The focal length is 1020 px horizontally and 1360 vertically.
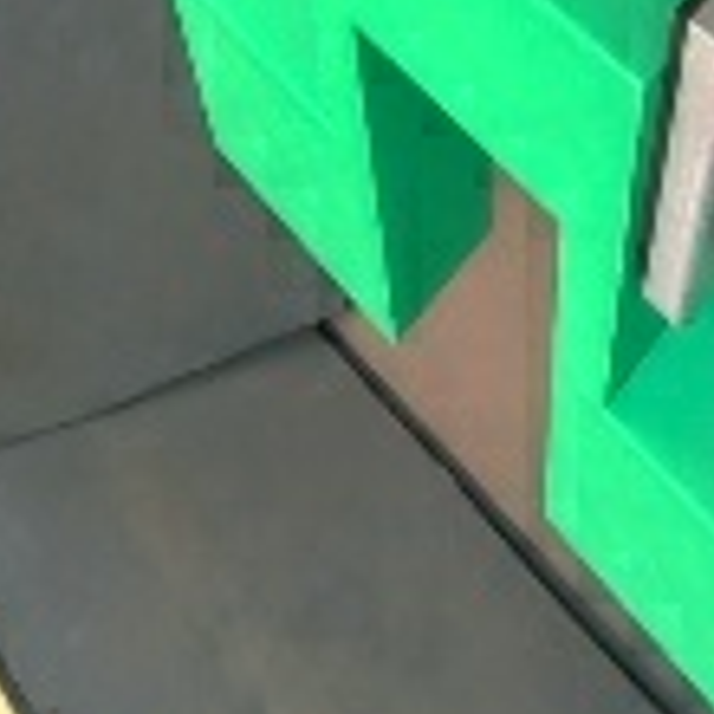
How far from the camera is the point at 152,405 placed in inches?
21.81

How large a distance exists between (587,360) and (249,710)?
14.71 inches

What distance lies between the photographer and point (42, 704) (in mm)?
508

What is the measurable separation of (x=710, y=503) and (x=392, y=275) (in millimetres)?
71

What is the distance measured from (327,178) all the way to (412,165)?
0.017m

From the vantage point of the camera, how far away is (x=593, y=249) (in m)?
0.124

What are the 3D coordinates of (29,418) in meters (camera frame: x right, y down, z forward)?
(-0.168, 0.023, 0.543)

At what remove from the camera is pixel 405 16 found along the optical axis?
133mm

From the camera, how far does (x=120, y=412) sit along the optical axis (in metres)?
0.556

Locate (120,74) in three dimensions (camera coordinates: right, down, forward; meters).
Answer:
(-0.102, -0.092, 0.446)

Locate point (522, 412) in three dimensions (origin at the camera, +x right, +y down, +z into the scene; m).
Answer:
(0.079, 0.020, 0.480)

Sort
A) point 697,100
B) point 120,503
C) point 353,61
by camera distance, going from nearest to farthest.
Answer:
point 697,100, point 353,61, point 120,503

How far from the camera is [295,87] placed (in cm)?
18.0

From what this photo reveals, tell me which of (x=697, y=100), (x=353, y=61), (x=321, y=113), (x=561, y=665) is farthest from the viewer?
(x=561, y=665)

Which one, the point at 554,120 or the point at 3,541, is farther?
the point at 3,541

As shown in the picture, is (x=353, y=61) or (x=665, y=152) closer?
(x=665, y=152)

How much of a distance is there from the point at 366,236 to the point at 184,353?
0.375 meters

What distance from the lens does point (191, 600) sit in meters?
0.509

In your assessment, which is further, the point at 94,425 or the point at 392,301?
the point at 94,425

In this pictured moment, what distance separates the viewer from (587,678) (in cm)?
45.6

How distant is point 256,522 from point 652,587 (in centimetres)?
36.9

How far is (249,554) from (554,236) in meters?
0.190

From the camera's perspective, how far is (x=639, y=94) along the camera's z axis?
0.336 feet
